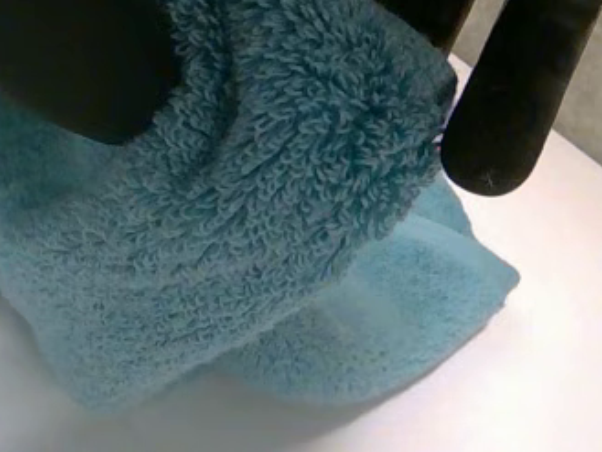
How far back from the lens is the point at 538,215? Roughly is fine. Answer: 0.48 metres
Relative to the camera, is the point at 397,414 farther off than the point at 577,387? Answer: No
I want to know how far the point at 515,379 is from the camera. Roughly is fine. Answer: 0.33 metres
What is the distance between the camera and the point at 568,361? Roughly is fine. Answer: 0.37 metres
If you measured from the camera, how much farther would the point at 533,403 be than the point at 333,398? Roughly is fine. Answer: 0.06 metres
